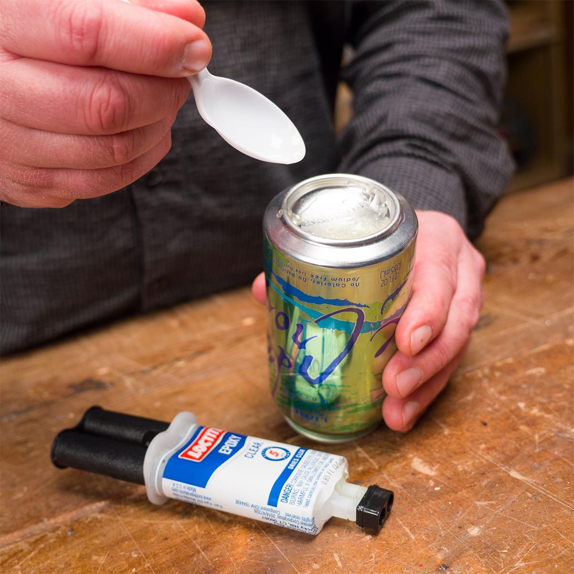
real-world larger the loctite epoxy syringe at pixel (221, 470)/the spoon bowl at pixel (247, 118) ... The loctite epoxy syringe.
